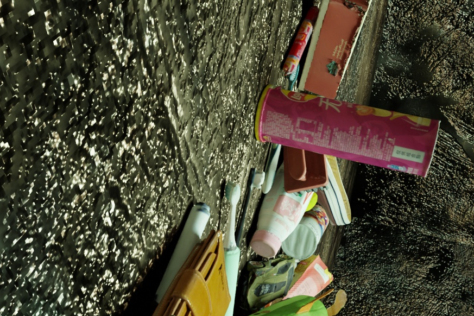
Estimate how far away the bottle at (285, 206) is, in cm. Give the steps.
Opposite edges: (282, 166), (264, 257)
True size parallel to the image plane ≈ 14.0 cm
Apparent size = sqrt((282 - 264)^2 + (257 - 166)^2) = 93 px
Focal length ≈ 500 px
Depth = focal length * true size / apparent size = 500 * 14.0 / 93 = 75.3 cm
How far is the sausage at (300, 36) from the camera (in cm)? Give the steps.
Opposite edges: (316, 6), (285, 75)
True size parallel to the image plane ≈ 10.5 cm
Apparent size = sqrt((316 - 285)^2 + (75 - 6)^2) = 76 px
Depth = focal length * true size / apparent size = 500 * 10.5 / 76 = 69.1 cm
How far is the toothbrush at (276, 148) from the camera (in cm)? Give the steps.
Opposite edges: (295, 68), (265, 193)
True size parallel to the image plane ≈ 17.9 cm
Apparent size = sqrt((295 - 265)^2 + (193 - 68)^2) = 129 px
Depth = focal length * true size / apparent size = 500 * 17.9 / 129 = 69.4 cm
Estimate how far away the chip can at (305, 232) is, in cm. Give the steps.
Opposite edges: (323, 208), (287, 255)
True size parallel to the image plane ≈ 12.4 cm
Apparent size = sqrt((323 - 287)^2 + (255 - 208)^2) = 59 px
Depth = focal length * true size / apparent size = 500 * 12.4 / 59 = 105.1 cm
